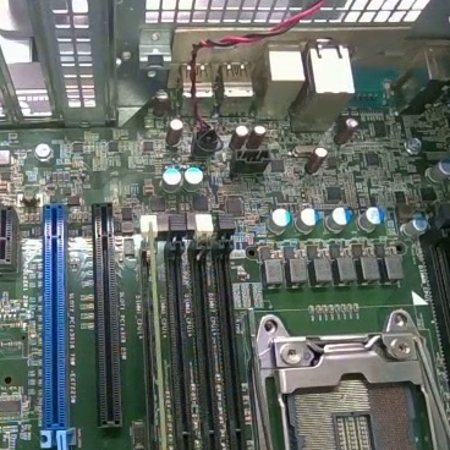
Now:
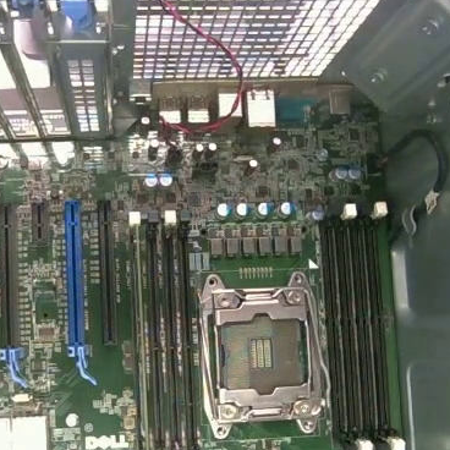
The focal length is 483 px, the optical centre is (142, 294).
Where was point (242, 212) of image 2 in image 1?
[309, 220]
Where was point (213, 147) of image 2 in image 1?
[261, 130]
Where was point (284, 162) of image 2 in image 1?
[360, 155]
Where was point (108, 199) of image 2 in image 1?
[108, 203]
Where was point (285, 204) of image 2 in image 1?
[372, 210]
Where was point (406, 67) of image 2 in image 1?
out of view
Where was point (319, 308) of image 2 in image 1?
[437, 366]
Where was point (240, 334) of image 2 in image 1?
[319, 408]
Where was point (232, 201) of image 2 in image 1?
[292, 207]
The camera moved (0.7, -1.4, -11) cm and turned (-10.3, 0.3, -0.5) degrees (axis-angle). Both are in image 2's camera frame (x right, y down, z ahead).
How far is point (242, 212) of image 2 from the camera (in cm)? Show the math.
In image 1: (309, 220)
Lens distortion: small
Without the rotation = (309, 220) rotated by (10.3, -0.3, 0.5) degrees = (315, 129)
Parallax in y = 129 - 212 = -83 px
Pixels from centre = 129 - 294 = -165 px
Depth = (focal length * move down - pixels from centre * move ahead) / parallax = (483 * (-1.4) - (-165) * (-11)) / (-83) = (-676.2 - 1815) / (-83) = -2491.2 / (-83) = 30.0 cm
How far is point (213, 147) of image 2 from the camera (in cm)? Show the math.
In image 1: (261, 130)
Lens distortion: small
Without the rotation = (261, 130) rotated by (10.3, -0.3, 0.5) degrees = (270, 27)
Parallax in y = 27 - 147 = -120 px
Pixels from centre = 27 - 294 = -267 px
Depth = (focal length * move down - pixels from centre * move ahead) / parallax = (483 * (-1.4) - (-267) * (-11)) / (-120) = (-676.2 - 2937) / (-120) = -3613.2 / (-120) = 30.1 cm
